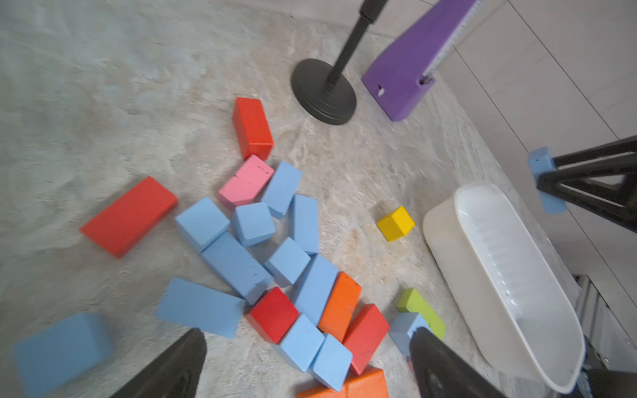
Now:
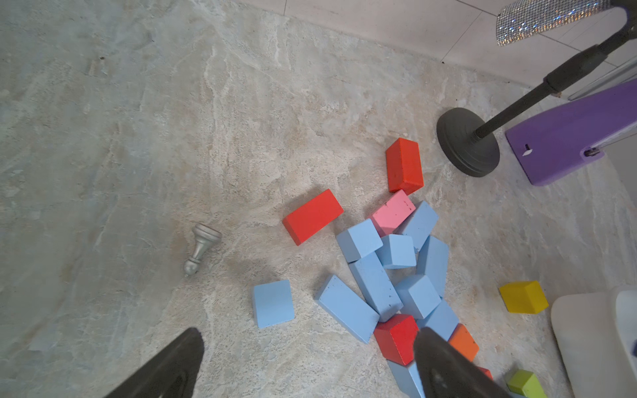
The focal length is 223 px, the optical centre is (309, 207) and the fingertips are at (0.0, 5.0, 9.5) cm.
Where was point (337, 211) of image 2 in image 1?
[169, 199]
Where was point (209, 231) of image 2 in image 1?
out of view
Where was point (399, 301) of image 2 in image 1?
[268, 275]
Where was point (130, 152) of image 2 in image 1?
out of view
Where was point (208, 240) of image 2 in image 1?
out of view
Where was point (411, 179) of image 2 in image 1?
[258, 140]
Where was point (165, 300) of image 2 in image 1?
out of view
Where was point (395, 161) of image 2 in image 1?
[240, 124]
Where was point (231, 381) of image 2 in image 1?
out of view
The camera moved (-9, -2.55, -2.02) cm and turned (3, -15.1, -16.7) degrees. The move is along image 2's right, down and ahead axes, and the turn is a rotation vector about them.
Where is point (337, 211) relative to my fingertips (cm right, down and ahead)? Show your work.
Match in image 1: (169, 199)
Lens distortion: small
Without the rotation = (169, 199) rotated by (-3, 15.1, 16.7) degrees = (246, 183)
Disparity in x = 246 − 337 = -91 px
Pixels from centre = 246 − 309 = -63 px
Depth = (focal length × move right − pixels from centre × move ahead) ÷ disparity = (223 × (-9) − (-63) × (-2.02)) ÷ (-91) = (-2007 − 127.26) ÷ (-91) = -2134.26 ÷ (-91) = 23.5 cm
Right of the camera = (x − centre x) × depth ÷ focal length = (337 − 309) × 23.5 ÷ 223 = 3.0 cm
Down from the camera = (y − centre y) × depth ÷ focal length = (211 − 207) × 23.5 ÷ 223 = 0.4 cm
Offset = (right, down, depth) − fingertips = (3.0, 0.4, 23.5) − (0.0, 5.0, 9.5) = (3.0, -4.6, 14.0) cm
Between the fingers? no
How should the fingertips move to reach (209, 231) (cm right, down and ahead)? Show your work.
Match in image 1: out of view, so can't triangulate
Depth by eye ≈ 18.1 cm
Right of the camera = (x − centre x) × depth ÷ focal length = (209 − 309) × 18.1 ÷ 223 = -8.1 cm
Down from the camera = (y − centre y) × depth ÷ focal length = (231 − 207) × 18.1 ÷ 223 = 1.9 cm
Offset = (right, down, depth) − fingertips = (-8.1, 1.9, 18.1) − (0.0, 5.0, 9.5) = (-8.1, -3.1, 8.6) cm
Between the fingers? no
